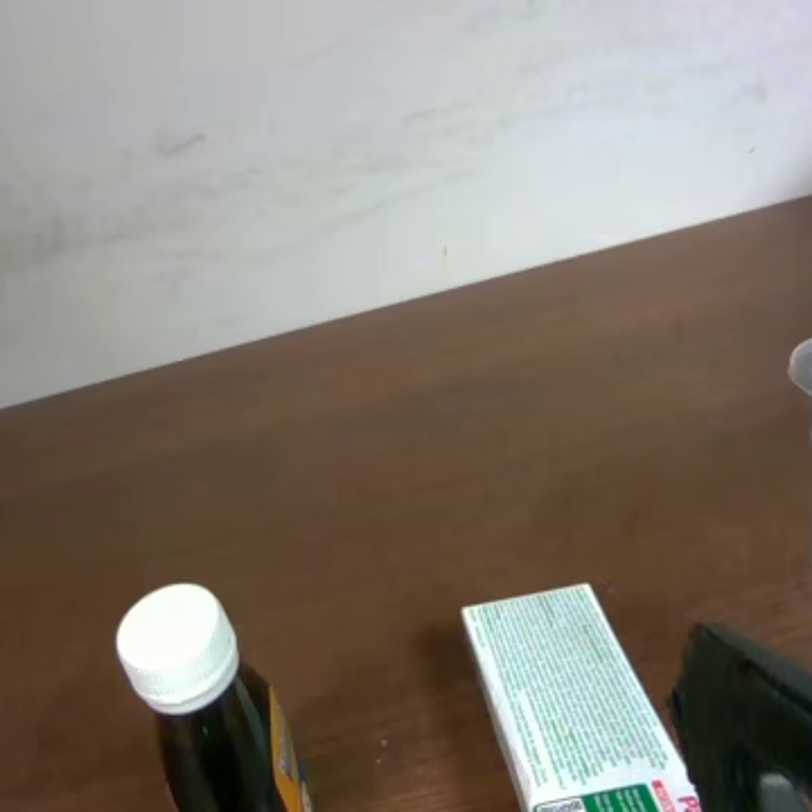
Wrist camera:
Should a rope on the bottle at 228,758 be pulled rightwards to centre it in the frame?
yes
Which side of the image, right or left, is farther from the white-and-green cardboard box at 585,743?
left
Because of the bottle at 228,758, which side of the frame is the risky lane, right or left?
left
